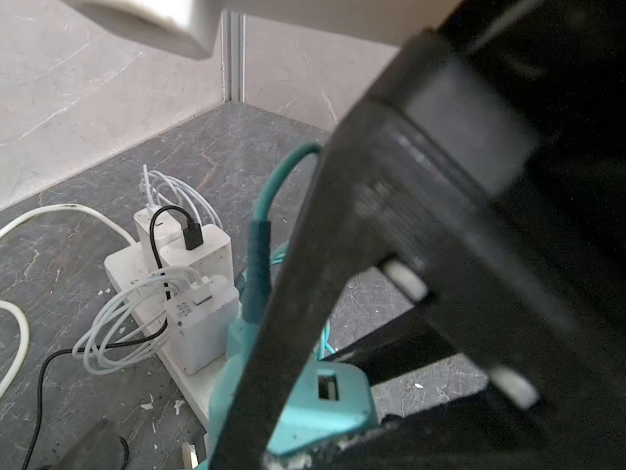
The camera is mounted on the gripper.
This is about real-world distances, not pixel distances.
Can you measure pixel column 131, row 112 to pixel column 31, row 378? It comes to 442 mm.
how far between pixel column 304, row 73 and pixel column 16, row 387 Looks like 623 mm.
Nearer to camera: pixel column 304, row 73, or pixel column 16, row 387? Pixel column 16, row 387, I think.
What depth would a depth sensor at the camera report for pixel column 295, row 409? Roughly 79 mm.
Please report the distance between the lens and pixel column 84, row 162. Around 499 mm.
What's the camera's distance to pixel column 131, row 112? Roughly 554 mm.
Determine whether pixel column 27, row 91 is positioned farther from the camera than pixel column 31, row 378. Write 1 for yes and 0 for no. 1
